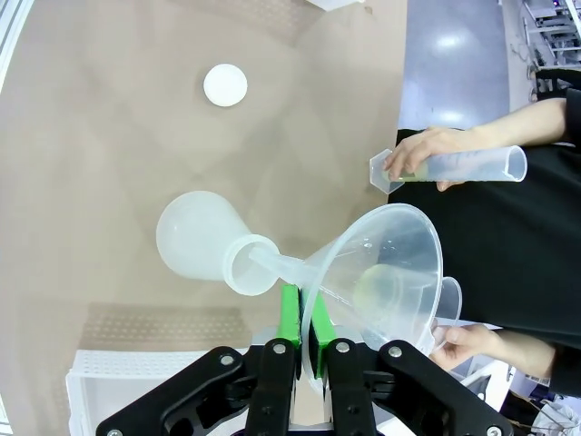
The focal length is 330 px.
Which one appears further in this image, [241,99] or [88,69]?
[241,99]

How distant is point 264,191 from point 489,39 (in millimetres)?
3005

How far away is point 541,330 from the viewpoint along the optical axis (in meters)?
0.374

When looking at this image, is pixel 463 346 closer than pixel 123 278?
No

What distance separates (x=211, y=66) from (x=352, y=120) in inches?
9.16

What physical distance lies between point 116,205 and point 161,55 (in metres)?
0.183

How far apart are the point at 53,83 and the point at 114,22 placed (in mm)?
102

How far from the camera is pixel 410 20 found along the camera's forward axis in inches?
67.29

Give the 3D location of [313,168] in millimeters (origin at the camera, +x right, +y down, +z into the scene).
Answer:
(29, -76, 465)

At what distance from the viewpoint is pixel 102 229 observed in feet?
1.069

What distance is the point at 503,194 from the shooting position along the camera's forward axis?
42.3 centimetres

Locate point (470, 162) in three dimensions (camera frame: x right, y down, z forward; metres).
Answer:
(0.208, -0.070, 0.345)

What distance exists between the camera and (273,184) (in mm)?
435

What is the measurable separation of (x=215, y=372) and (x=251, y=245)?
0.527 ft

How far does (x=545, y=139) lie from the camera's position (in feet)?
1.327

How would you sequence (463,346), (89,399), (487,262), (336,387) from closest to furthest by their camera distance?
(336,387) → (89,399) → (463,346) → (487,262)

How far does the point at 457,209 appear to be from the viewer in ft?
1.562

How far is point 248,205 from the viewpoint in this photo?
1.376 feet

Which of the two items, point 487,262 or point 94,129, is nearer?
point 94,129

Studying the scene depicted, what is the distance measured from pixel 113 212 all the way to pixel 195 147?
0.401 ft

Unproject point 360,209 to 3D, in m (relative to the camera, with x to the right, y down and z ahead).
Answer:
(0.108, -0.020, 0.522)

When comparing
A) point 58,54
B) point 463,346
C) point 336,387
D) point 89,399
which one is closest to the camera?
point 336,387

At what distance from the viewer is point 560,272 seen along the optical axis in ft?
1.163
